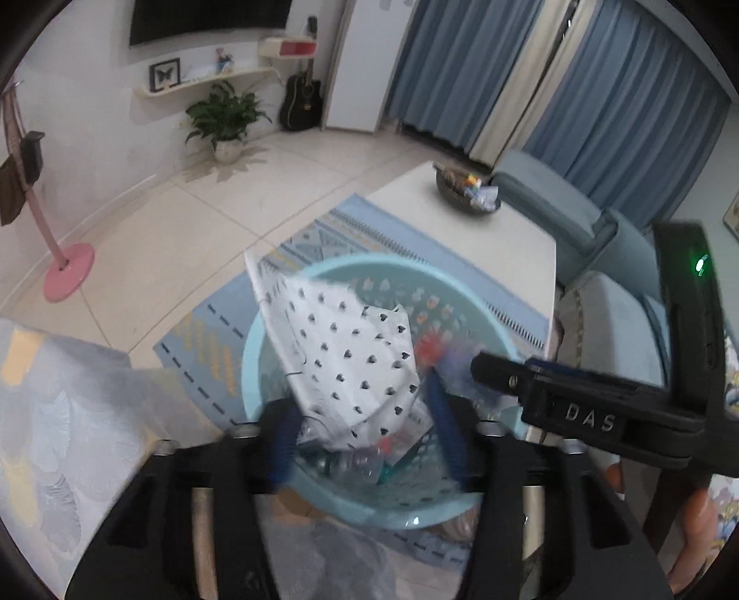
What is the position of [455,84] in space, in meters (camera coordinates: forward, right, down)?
(1.689, 0.694, -1.787)

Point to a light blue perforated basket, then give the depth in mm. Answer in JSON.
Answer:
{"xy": [251, 351], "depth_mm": 216}

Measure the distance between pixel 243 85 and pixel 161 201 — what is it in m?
0.923

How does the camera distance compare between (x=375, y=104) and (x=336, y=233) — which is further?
(x=375, y=104)

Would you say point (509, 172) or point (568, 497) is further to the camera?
point (509, 172)

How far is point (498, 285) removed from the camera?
72.3 centimetres

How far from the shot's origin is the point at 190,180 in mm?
1282

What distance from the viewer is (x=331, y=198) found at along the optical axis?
1.444 m

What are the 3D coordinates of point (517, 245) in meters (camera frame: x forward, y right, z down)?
(0.879, 0.518, -0.213)

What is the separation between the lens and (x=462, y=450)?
0.073 metres

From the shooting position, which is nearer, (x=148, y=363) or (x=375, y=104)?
(x=148, y=363)

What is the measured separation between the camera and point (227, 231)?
1.130 meters

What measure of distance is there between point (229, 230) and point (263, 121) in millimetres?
1136

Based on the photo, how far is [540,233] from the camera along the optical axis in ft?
3.258

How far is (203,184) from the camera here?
128.5cm

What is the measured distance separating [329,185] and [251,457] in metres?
1.635

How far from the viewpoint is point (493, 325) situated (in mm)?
297

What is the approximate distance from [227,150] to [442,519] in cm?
183.1
